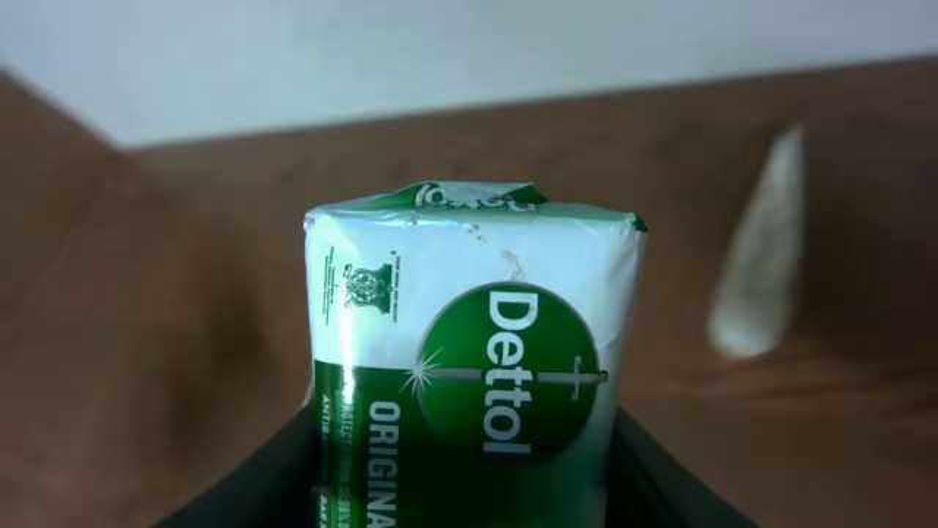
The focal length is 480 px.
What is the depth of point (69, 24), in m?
0.684
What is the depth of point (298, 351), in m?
0.551
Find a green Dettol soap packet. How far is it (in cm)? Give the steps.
Pixel: (471, 276)
Edge pixels: (314, 354), (620, 354)
Apparent size = 620 - 314 = 306 px
Physical size ≈ 4.7 cm
Distance from the camera = focal length * physical size / apparent size = 480 * 4.7 / 306 = 7.4 cm
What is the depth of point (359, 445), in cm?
7.1
